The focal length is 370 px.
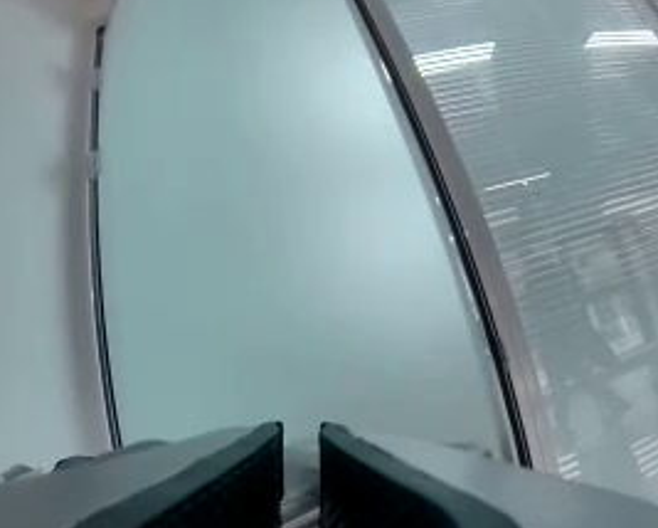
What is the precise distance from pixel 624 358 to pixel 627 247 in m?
0.265

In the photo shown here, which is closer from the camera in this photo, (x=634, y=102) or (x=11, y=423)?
(x=11, y=423)

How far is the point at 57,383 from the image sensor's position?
0.676 meters

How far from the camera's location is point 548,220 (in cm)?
80.3

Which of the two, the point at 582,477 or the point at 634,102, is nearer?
the point at 582,477

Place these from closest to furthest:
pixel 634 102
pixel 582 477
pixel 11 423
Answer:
pixel 11 423
pixel 582 477
pixel 634 102

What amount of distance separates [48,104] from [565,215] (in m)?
1.350

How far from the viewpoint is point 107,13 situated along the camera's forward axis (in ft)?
3.402

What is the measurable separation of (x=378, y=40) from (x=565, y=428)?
41.70 inches

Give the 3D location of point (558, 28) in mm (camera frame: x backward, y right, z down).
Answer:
(-927, 718, -710)

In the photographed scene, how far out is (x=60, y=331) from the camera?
72.4 cm

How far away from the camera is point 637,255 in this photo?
778 mm

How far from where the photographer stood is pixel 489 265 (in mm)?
772

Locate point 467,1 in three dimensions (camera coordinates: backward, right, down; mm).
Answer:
(-957, 436, -796)

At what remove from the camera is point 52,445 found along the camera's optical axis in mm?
610

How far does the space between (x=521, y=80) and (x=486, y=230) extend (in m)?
0.467

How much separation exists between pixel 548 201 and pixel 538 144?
153 millimetres

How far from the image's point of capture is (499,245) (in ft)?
2.610

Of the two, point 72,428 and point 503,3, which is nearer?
point 72,428

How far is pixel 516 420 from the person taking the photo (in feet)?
2.301

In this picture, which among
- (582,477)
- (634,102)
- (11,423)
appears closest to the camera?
(11,423)

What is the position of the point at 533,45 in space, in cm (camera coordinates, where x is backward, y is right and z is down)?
(-91.2, 60.5, -62.3)

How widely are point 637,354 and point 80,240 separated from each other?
136.5 centimetres
